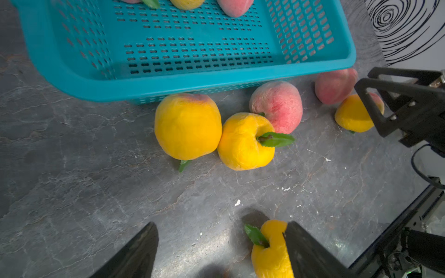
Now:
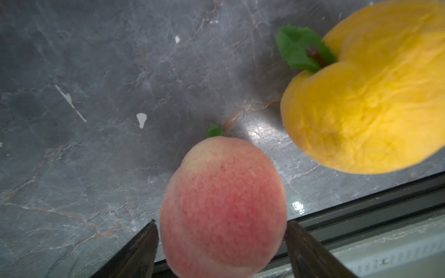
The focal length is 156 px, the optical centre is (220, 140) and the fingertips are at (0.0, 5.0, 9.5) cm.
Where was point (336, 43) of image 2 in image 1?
[267, 236]
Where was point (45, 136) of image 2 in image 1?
out of view
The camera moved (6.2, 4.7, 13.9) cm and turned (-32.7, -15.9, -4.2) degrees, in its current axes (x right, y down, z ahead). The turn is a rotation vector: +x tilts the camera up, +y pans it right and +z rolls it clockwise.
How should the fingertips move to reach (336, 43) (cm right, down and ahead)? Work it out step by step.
Match in image 1: (267, 236)
Lens distortion: small, but non-square pixels can throw off triangulation
Depth ≈ 7.7 cm
Right of the camera ≈ 5.7 cm
Down from the camera ≈ -4.5 cm
Offset = (right, down, depth) - fingertips = (5.7, -4.5, 7.7) - (0.0, 5.0, 9.5) = (5.7, -9.5, -1.8) cm
Between the fingers? no
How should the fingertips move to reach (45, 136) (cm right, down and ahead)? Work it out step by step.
Match in image 1: out of view, so can't triangulate
Depth ≈ 11.0 cm
Right of the camera = (x - centre x) · depth / focal length = (45 - 220) · 11.0 / 156 = -12.3 cm
Down from the camera = (y - centre y) · depth / focal length = (136 - 140) · 11.0 / 156 = -0.3 cm
Offset = (right, down, depth) - fingertips = (-12.3, -0.3, 11.0) - (0.0, 5.0, 9.5) = (-12.3, -5.3, 1.5) cm
Between the fingers? no
